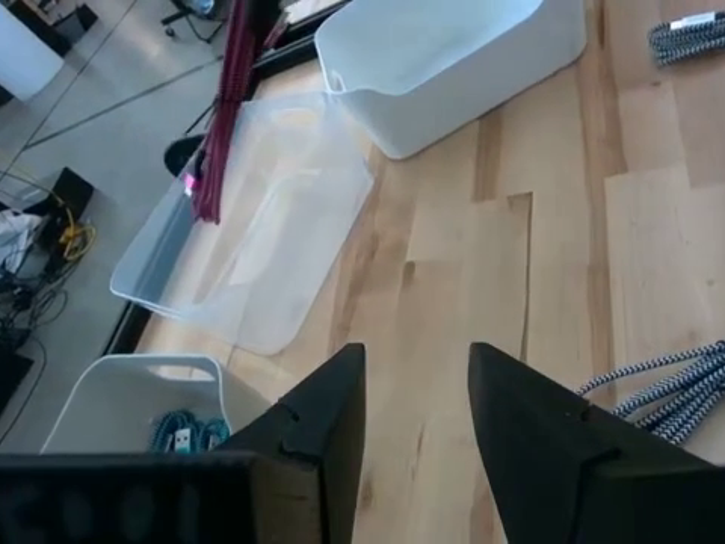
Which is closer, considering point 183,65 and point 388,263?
point 388,263

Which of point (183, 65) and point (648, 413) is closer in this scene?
point (648, 413)

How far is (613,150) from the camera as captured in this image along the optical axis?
1.000 feet

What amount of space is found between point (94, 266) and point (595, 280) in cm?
278.4

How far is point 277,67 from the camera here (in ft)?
2.033

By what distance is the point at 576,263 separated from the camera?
277 mm

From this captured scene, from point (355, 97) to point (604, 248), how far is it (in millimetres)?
202

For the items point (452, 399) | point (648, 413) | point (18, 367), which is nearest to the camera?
point (648, 413)

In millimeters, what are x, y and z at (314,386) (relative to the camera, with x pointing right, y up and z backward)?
(-8, -19, -82)

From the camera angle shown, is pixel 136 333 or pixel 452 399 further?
pixel 136 333

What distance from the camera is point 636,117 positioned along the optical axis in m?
0.309

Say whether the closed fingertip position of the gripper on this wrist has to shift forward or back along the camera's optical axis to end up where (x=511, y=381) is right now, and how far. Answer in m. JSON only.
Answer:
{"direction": "back", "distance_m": 0.027}

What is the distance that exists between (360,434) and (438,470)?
0.183 metres

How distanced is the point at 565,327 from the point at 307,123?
1.184ft

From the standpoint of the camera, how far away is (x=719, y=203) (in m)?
0.252

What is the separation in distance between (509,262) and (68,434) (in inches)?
11.77

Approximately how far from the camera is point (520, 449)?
7.6 centimetres

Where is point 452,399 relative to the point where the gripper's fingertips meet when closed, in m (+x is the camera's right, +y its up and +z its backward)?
(0.038, -0.051, -0.162)

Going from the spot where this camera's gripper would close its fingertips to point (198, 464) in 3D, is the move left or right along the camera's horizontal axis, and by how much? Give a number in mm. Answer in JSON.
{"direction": "left", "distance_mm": 24}

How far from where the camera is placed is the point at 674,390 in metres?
0.209

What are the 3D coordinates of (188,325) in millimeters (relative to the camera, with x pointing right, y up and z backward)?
(-155, -48, -437)

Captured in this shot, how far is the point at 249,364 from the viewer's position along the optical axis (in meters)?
0.370

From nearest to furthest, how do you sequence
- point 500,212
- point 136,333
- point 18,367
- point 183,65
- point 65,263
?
point 500,212 < point 136,333 < point 18,367 < point 65,263 < point 183,65

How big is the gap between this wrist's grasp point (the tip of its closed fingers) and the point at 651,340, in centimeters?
18.1

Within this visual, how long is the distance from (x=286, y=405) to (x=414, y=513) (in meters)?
0.206

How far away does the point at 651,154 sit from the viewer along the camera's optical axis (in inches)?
11.39

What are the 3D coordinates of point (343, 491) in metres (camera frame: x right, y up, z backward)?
(-0.003, -0.035, -0.078)
